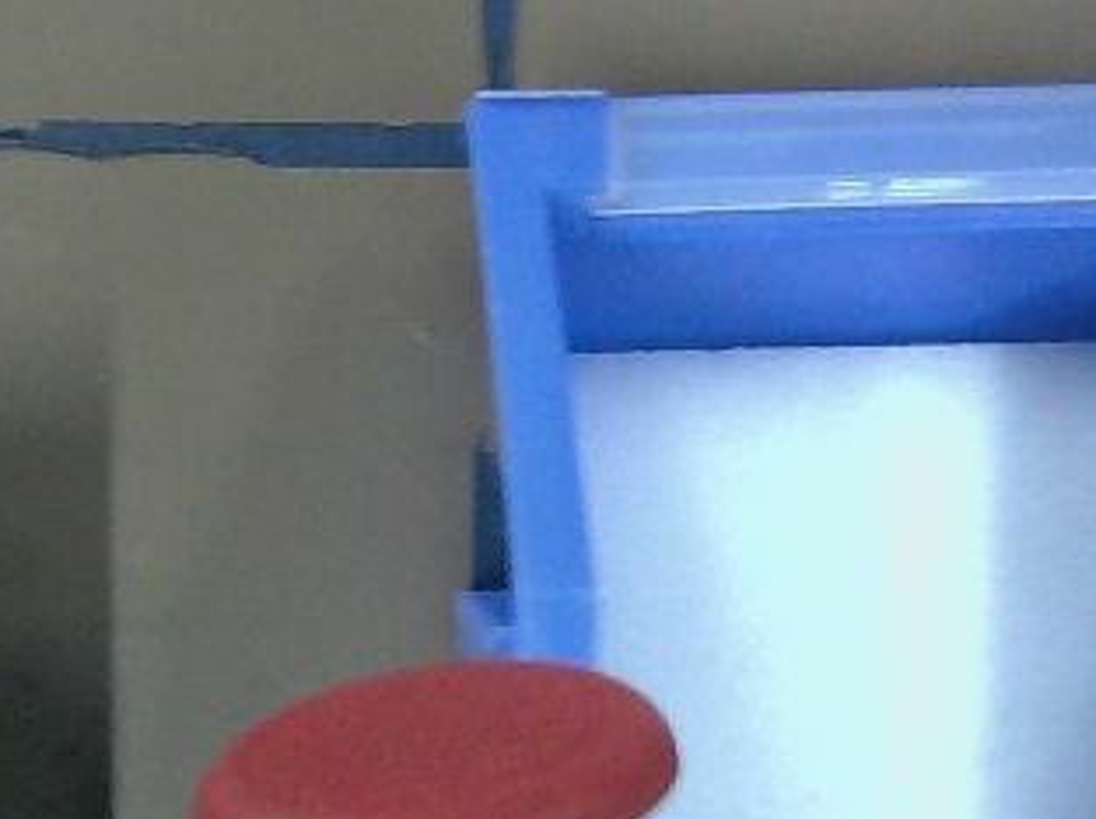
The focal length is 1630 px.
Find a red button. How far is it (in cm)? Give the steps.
Position in the image: (432, 803)
Opposite edges: (197, 803), (656, 803)
Size in the image = 656 - 197 = 459 px
Real size ~ 3.9 cm
Distance = focal length * real size / size in the image = 1630 * 3.9 / 459 = 13.8 cm
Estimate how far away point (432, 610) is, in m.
0.38
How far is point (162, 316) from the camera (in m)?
0.38
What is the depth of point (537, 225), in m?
0.30
